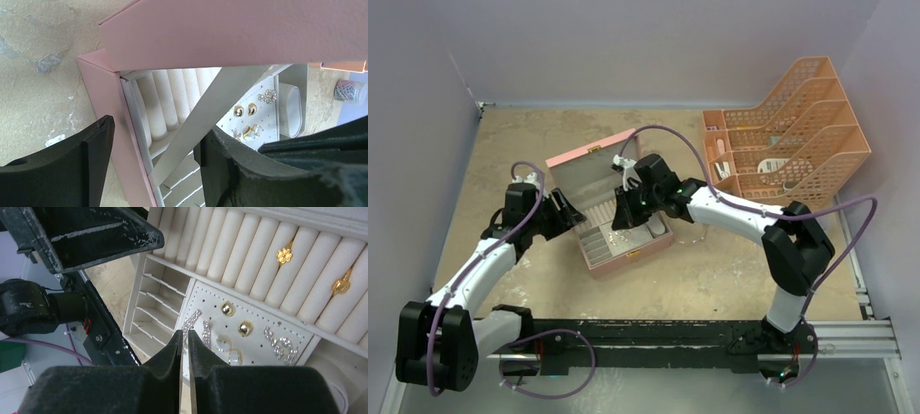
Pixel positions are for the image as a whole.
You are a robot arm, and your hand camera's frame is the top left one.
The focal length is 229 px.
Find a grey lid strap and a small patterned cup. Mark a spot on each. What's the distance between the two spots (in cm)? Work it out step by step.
Grey lid strap: at (216, 106), depth ~ 7.2 cm
Small patterned cup: at (350, 91), depth ~ 57.7 cm
Offset in the image plane ~ 45.1 cm
Depth offset = 57.7 - 7.2 = 50.5 cm
Distance = sqrt(offset in the image plane**2 + depth offset**2) = sqrt(45.1**2 + 50.5**2) = 67.7 cm
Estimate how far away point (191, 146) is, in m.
0.095
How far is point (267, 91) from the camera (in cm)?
23.8
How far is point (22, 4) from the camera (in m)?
0.160
